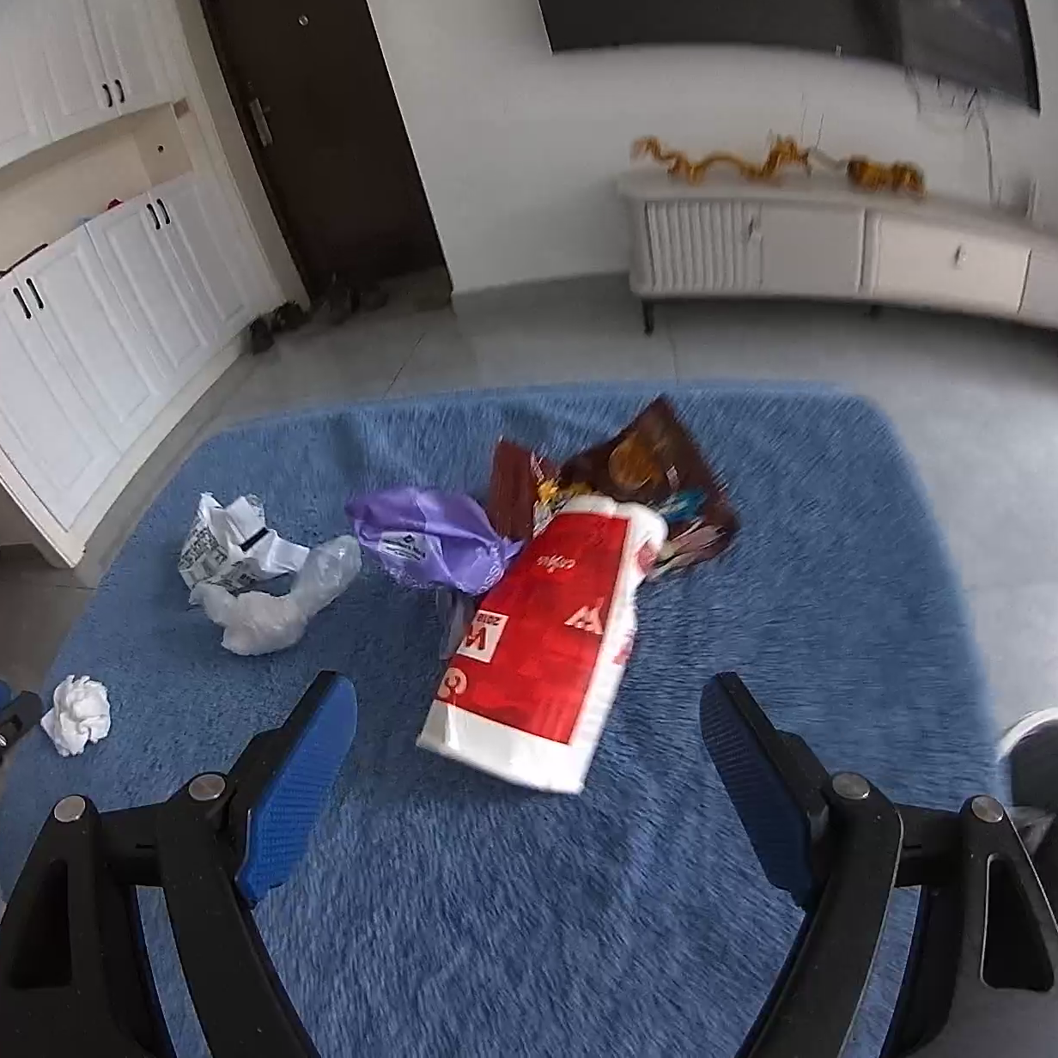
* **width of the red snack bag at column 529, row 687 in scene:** 2.3 inches
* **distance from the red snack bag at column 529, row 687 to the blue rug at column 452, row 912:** 3.6 inches
